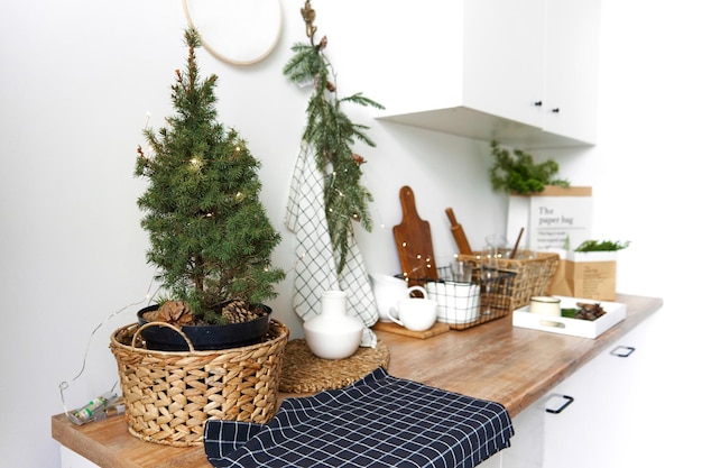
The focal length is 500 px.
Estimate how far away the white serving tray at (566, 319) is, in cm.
143.0
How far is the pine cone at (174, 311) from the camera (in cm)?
76.2
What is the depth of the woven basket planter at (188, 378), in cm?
72.1
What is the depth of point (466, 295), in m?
1.469
